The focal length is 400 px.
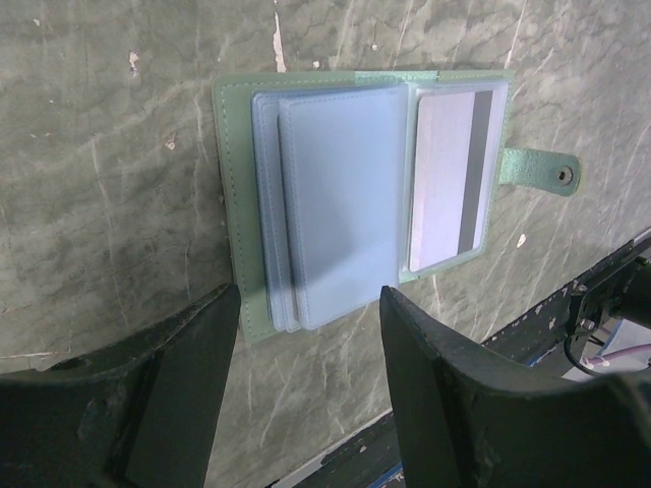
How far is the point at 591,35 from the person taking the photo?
9.58 inches

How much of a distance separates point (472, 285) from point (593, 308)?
20.4 cm

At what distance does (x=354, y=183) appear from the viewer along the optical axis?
0.526 feet

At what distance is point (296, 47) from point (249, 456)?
0.614ft

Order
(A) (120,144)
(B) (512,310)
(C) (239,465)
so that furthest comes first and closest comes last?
(B) (512,310) > (C) (239,465) > (A) (120,144)

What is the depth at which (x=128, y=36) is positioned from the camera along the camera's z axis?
0.368 ft

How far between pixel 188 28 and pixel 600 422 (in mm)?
135

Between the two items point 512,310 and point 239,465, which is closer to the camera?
point 239,465

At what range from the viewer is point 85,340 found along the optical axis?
0.438 feet

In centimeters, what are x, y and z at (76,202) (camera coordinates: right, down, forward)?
(-7.5, -1.3, 11.9)

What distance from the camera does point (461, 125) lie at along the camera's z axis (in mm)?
187

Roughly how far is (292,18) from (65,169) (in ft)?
0.29

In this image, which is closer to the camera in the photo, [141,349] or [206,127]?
[141,349]

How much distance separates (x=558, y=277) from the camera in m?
0.34

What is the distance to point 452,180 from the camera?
0.20 metres

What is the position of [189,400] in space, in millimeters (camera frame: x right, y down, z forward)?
(-34, 38, 99)

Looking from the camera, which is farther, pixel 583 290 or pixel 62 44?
pixel 583 290

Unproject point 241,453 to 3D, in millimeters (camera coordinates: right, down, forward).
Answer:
(-41, 102, 194)

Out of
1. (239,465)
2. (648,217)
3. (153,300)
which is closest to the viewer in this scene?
(153,300)

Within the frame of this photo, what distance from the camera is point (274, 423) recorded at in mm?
199

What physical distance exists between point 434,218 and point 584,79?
15.8 cm

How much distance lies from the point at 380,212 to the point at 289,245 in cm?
4.4

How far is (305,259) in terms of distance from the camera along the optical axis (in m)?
0.16
